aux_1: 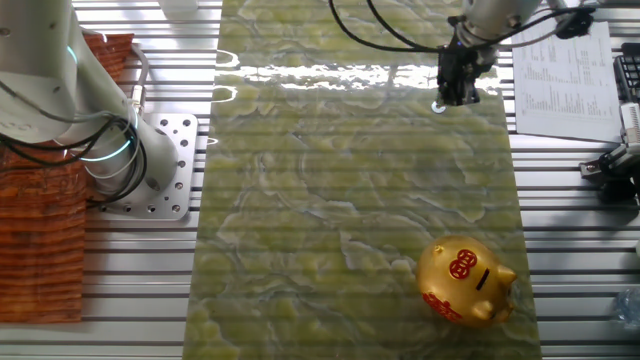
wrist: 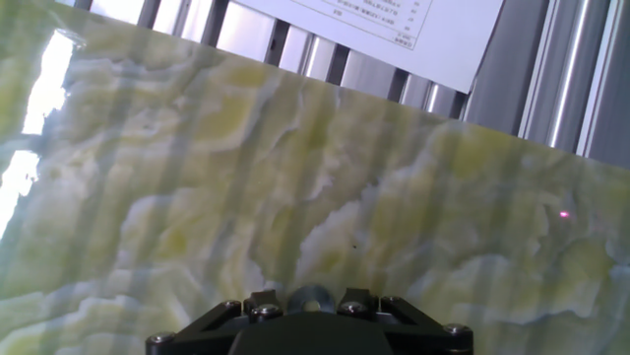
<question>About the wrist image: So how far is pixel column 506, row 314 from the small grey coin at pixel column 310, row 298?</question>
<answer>119 millimetres.</answer>
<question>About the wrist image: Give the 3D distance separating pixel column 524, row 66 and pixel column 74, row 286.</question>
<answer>302 millimetres.</answer>
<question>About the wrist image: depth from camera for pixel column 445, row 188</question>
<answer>272 millimetres.</answer>
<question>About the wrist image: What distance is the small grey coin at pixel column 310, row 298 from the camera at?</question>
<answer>265 millimetres.</answer>
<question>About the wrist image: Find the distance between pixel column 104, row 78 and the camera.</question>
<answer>266 millimetres.</answer>
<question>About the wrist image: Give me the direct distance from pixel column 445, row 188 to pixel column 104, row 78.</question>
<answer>215 millimetres.</answer>
